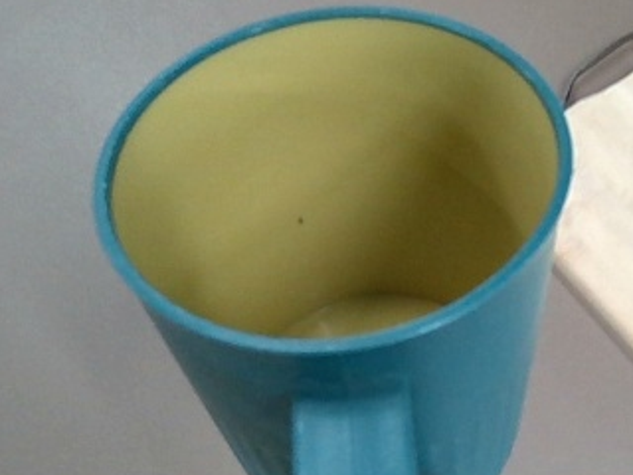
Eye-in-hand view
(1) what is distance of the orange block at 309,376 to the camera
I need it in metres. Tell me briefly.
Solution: I can't spot any orange block.
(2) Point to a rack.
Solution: I don't see any rack in this image.
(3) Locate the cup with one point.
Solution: 339,246
